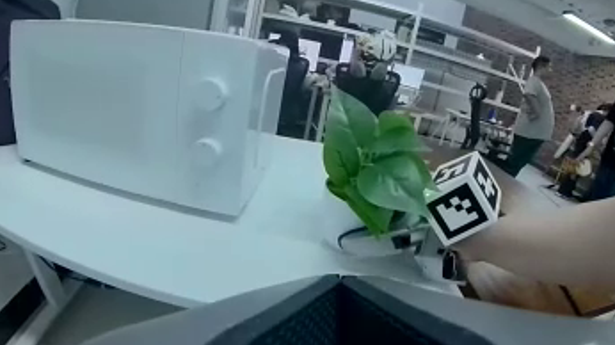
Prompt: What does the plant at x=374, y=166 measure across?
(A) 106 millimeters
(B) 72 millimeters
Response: (A)

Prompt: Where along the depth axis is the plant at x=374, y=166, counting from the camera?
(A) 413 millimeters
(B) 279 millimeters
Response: (B)

